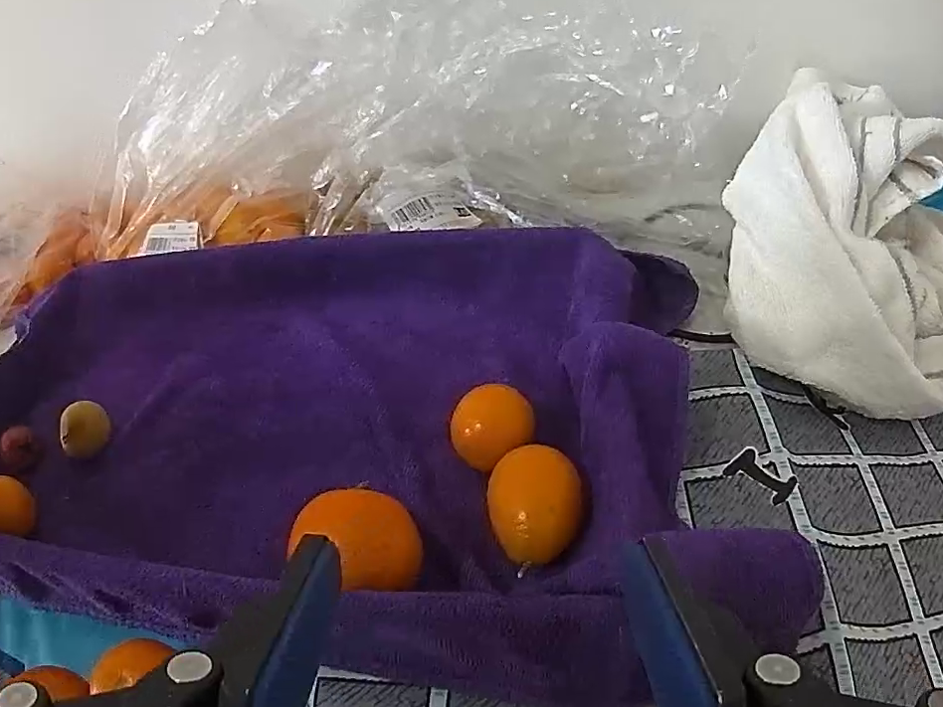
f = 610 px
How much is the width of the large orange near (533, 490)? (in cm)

My estimate is 3 centimeters.

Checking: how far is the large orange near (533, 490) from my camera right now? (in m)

Estimated at 0.19 meters.

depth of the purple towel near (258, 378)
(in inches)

The purple towel near (258, 378) sits about 11 inches away.

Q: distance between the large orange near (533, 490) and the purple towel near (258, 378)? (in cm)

About 16 centimeters apart.

